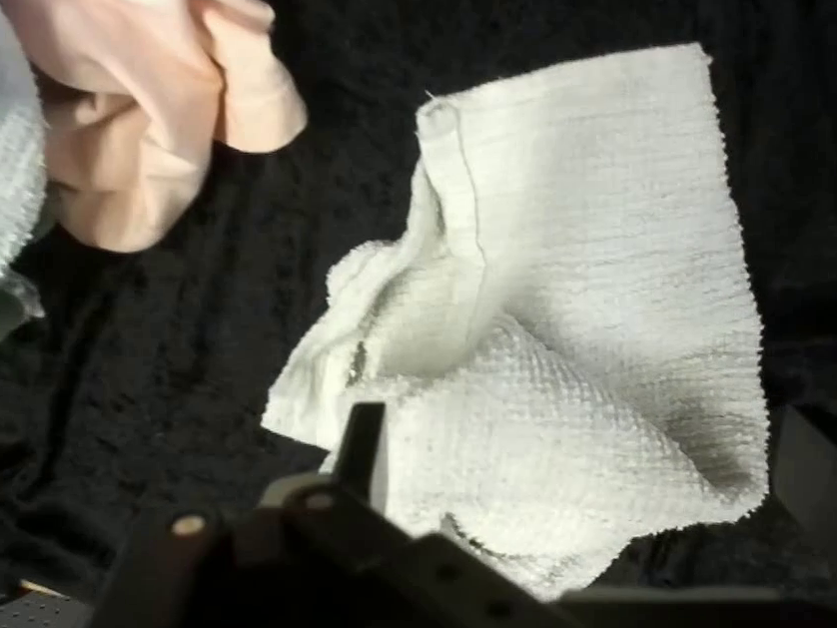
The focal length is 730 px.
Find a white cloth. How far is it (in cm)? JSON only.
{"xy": [544, 327], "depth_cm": 26.0}
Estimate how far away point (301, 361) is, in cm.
30.5
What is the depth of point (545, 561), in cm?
28.8
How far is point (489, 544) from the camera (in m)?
0.281
